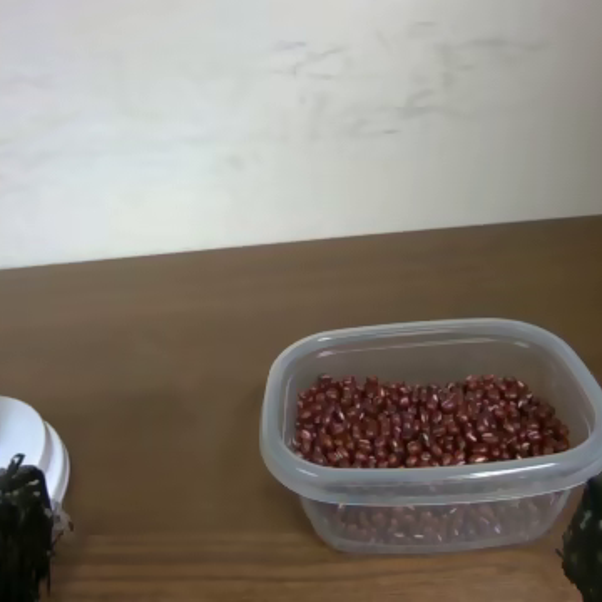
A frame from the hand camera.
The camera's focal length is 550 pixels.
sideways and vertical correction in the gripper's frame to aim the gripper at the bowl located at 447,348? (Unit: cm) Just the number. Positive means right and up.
[7.3, -8.4]
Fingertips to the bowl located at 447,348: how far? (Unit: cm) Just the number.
23.0
